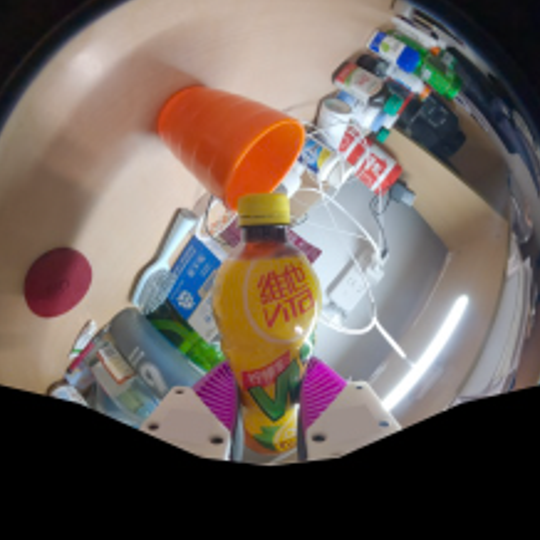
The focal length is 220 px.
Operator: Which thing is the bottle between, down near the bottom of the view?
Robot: The bottle is between the purple ridged fingers of the gripper.
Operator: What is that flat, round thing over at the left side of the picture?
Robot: A dark red disc
Operator: Which is further into the scene, the beige table at (105, 179) or the yellow drink bottle at (268, 328)?
Robot: The beige table.
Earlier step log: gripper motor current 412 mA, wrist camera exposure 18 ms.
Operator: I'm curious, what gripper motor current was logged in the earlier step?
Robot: The gripper motor current was logged as 412 mA.
Operator: Which sits closer to the camera, pixel (256, 90) or pixel (253, 199), in this frame?
Robot: Pixel (253, 199).
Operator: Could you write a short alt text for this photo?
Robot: A fisheye view of a gripper holding a drink on a cluttered tabletop.
